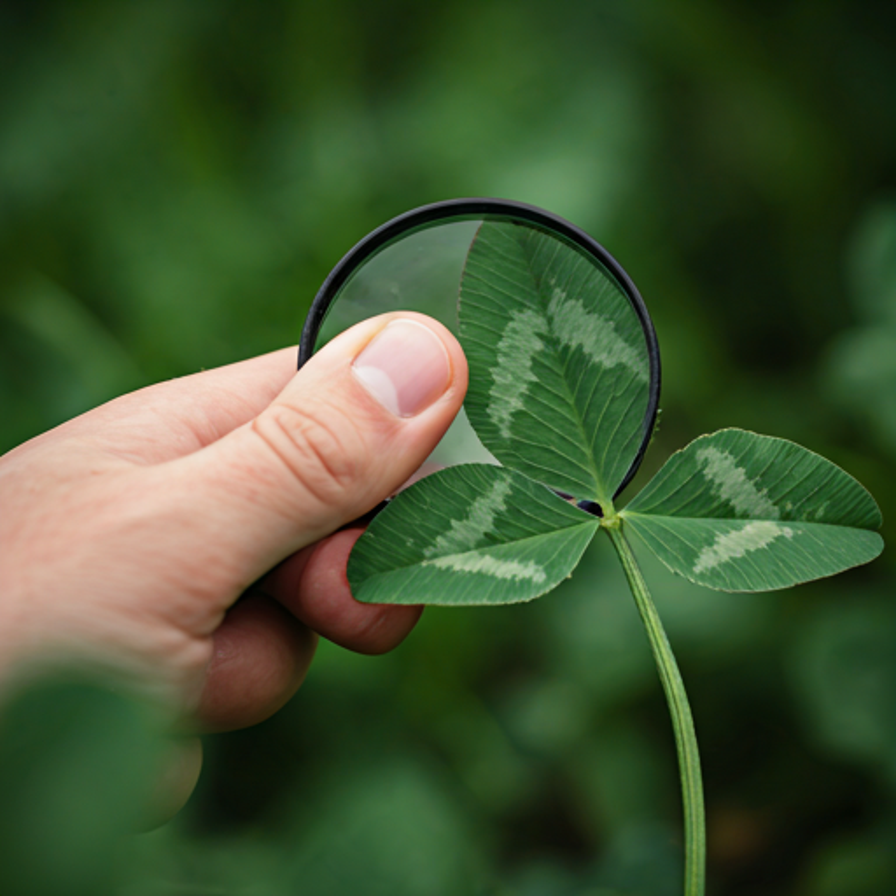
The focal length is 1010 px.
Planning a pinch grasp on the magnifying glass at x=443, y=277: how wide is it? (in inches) 2.4 in
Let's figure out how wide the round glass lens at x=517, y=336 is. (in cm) 6.2 cm
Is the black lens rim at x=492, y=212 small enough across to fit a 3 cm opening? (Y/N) N
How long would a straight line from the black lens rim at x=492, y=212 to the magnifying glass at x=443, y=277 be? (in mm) 16 mm
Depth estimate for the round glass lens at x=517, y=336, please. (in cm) 18.2 cm
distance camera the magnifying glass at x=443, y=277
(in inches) 7.7 in
